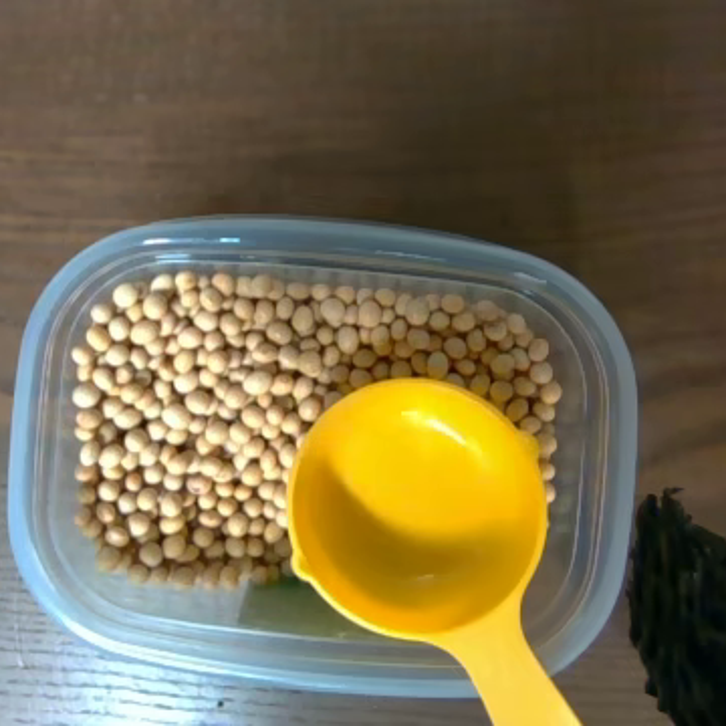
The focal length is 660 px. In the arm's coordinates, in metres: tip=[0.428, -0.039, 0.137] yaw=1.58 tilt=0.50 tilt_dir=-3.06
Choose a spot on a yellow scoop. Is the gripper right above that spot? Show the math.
Yellow scoop: pixel (416, 487)
Going straight down, the gripper lands at: (293, 511)
Error right in the image: about 0.033 m
Error up in the image: about 0.006 m
Image right, in the arm's axes = (cos(yaw), sin(yaw)) = (cos(1.58), sin(1.58)) = (-0.009, 1.000)
Image up, in the arm's axes = (-sin(yaw), cos(yaw)) = (-1.000, -0.009)
Move = error right * image right + error up * image up = 0.033 * (-0.009, 1.000) + 0.006 * (-1.000, -0.009) = (-0.006, 0.033) m
Goal = tip + move = (0.428, -0.039) + (-0.006, 0.033) = (0.422, -0.006) m
Distance to move = sqrt((-0.006)^2 + 0.033^2) = 0.034 m
Lined up (within 0.02 m)? 0.034 >= 0.02, so no
